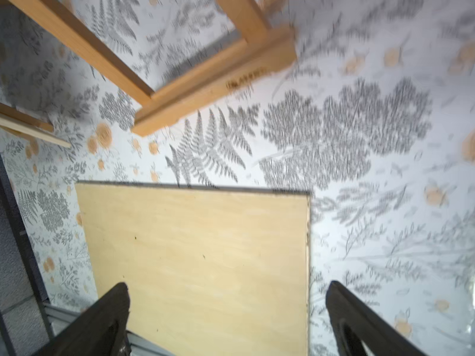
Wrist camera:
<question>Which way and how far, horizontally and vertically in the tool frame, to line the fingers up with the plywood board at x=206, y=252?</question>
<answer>Left by 1.2 inches, down by 5.1 inches</answer>
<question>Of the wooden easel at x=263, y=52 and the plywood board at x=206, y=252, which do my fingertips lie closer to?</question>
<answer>The wooden easel</answer>
